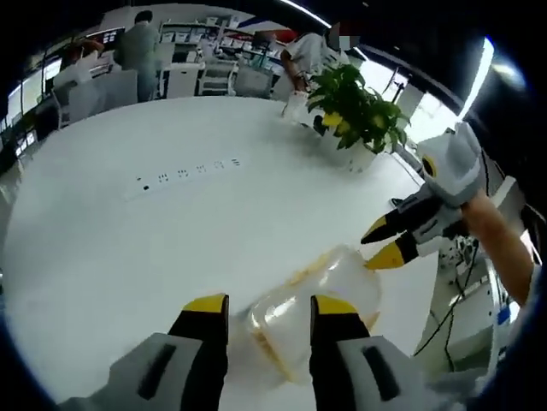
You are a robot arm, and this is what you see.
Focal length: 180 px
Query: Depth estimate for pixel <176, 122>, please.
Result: 0.479 meters.
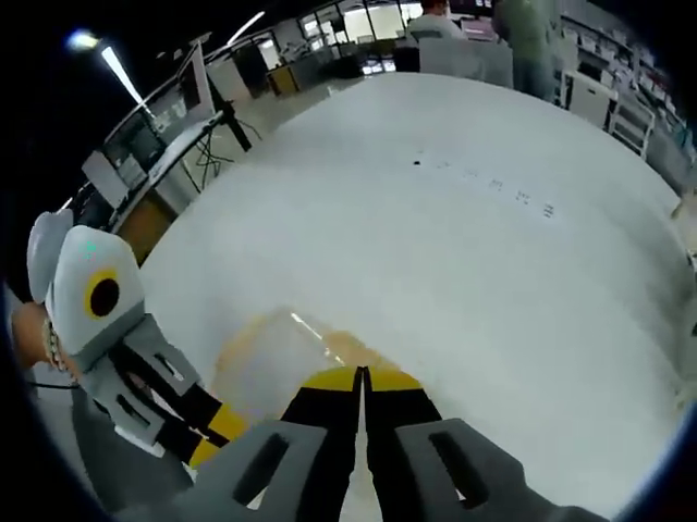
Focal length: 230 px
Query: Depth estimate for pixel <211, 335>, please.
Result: 0.259 meters.
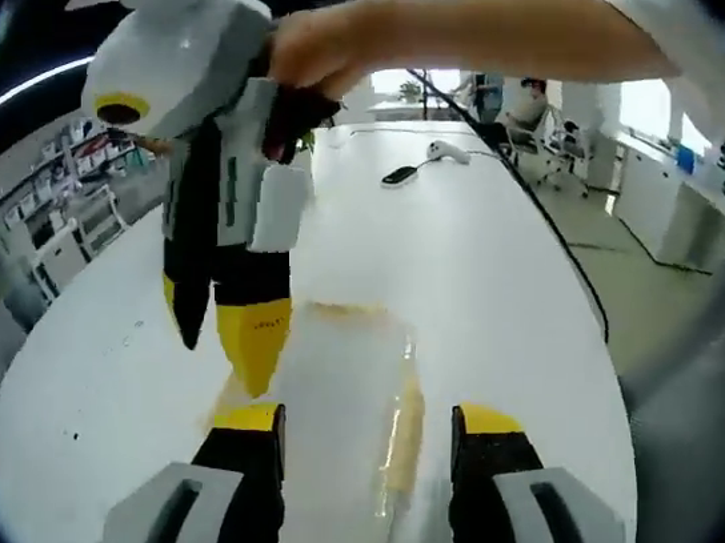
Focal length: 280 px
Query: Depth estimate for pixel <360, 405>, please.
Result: 0.213 meters.
